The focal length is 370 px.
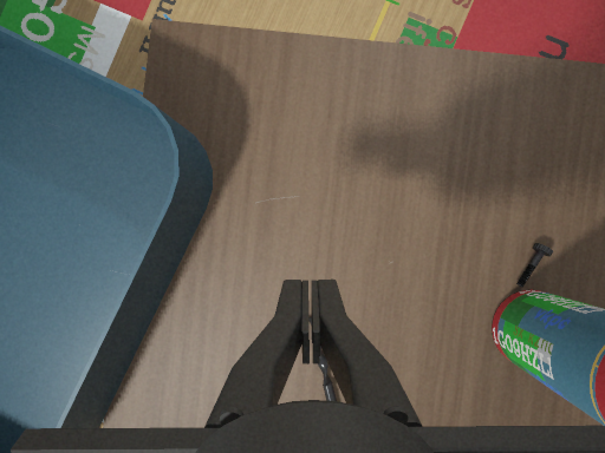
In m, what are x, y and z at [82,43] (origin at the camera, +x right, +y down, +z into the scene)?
(-0.161, -0.135, 0.273)

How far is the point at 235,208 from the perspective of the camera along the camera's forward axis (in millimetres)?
267

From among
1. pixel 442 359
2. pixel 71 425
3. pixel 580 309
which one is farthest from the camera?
pixel 442 359

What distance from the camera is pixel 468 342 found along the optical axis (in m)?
0.260

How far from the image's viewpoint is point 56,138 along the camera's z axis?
270mm

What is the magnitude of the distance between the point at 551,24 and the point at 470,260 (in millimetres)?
174

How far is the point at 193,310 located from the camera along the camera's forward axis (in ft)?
0.879

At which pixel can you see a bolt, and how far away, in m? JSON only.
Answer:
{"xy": [534, 262], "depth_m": 0.251}

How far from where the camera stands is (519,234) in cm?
25.9

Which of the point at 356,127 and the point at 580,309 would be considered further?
the point at 356,127

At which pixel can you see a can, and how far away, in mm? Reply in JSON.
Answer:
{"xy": [555, 345], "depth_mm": 189}

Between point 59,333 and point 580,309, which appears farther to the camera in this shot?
point 59,333

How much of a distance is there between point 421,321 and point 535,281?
3.30 inches

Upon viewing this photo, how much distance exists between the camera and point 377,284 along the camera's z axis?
26.3 cm

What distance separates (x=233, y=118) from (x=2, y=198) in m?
0.178

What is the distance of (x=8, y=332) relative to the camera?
0.270 metres

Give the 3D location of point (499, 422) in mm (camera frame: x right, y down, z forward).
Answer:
(137, 137, 259)

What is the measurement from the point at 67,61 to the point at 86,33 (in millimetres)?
89

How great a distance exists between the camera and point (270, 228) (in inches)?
10.48
